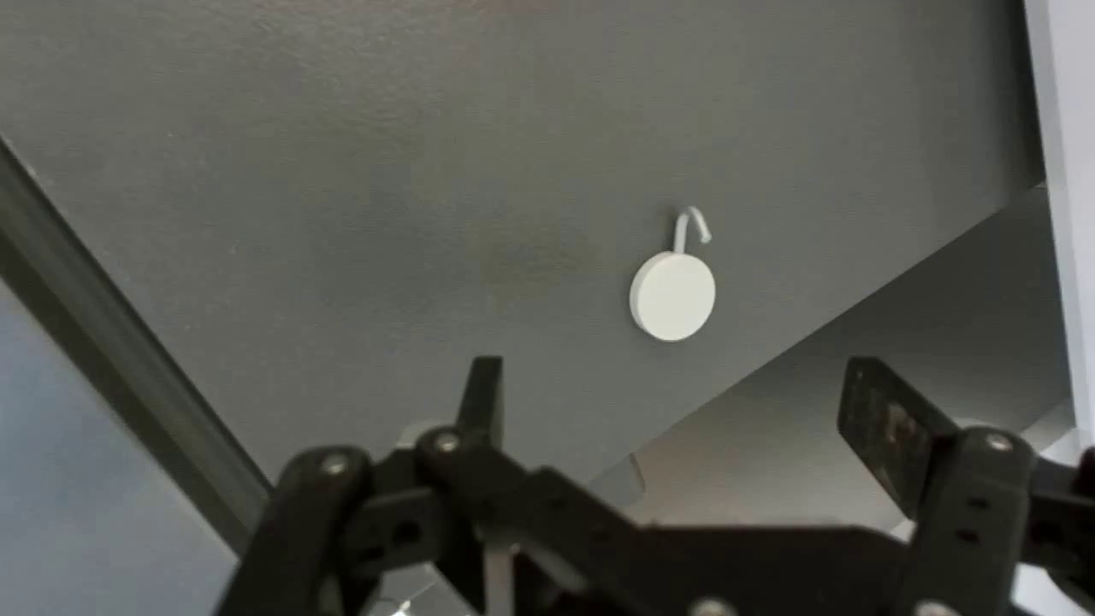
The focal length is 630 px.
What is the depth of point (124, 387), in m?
0.18
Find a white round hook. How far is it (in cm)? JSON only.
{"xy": [672, 296], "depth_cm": 23.3}
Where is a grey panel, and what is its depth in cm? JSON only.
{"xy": [385, 214], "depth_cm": 19.5}
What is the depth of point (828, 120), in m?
0.24
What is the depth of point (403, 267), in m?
0.20
